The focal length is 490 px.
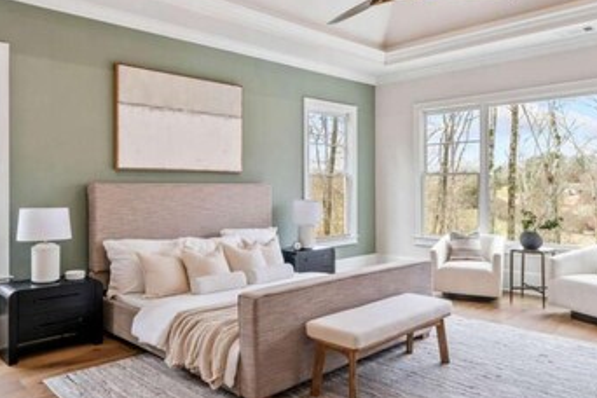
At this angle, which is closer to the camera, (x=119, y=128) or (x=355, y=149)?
(x=119, y=128)

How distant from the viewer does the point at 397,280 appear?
397 cm

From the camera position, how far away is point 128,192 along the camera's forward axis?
15.0ft

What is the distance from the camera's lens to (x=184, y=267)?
4262 millimetres

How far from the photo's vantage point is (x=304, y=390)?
127 inches

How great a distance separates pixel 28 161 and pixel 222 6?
7.41 ft

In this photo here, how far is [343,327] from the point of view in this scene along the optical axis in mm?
2998

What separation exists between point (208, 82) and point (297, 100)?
4.72 feet

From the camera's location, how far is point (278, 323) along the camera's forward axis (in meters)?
3.03

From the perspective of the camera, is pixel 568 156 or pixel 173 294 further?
pixel 568 156

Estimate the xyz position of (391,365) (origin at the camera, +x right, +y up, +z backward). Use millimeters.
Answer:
(688, -1221, -3641)

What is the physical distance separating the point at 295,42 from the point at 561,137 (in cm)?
336

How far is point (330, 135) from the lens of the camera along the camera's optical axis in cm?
694

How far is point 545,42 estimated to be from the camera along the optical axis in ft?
18.4

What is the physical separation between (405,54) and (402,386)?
175 inches

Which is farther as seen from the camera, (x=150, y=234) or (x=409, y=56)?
(x=409, y=56)

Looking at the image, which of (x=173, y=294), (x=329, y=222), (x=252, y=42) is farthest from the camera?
(x=329, y=222)

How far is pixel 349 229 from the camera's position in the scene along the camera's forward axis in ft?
23.5

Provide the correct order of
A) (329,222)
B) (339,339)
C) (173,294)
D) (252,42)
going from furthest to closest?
(329,222)
(252,42)
(173,294)
(339,339)

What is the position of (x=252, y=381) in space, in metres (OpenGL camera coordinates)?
(-0.27, -1.08, -2.94)

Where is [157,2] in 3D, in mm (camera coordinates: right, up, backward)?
(-1268, 1778, -4350)

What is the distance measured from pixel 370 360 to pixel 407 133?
13.6 feet

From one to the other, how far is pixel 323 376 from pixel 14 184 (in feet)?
9.54
